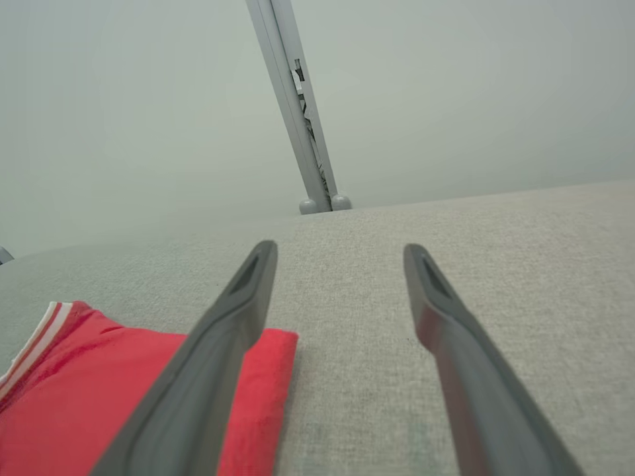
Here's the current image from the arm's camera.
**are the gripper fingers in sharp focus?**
no, the fingers look blurry, especially toward the bottom of the photo.

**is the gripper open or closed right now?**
the gripper is open, with a clear gap between its two fingers.

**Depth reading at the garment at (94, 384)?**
The camera is 215 mm from the garment at (94, 384).

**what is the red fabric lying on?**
it's lying on a flat greyish surface.

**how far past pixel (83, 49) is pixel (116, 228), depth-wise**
Just about 244 mm.

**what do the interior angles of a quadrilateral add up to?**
they add up to 360 degrees.

